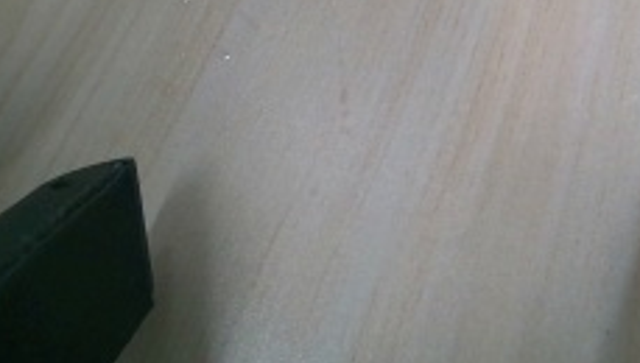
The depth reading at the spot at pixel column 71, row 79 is 11.8 centimetres.
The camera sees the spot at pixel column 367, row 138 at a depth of 10.8 centimetres.
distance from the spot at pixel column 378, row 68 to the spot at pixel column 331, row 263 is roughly 3.9 centimetres
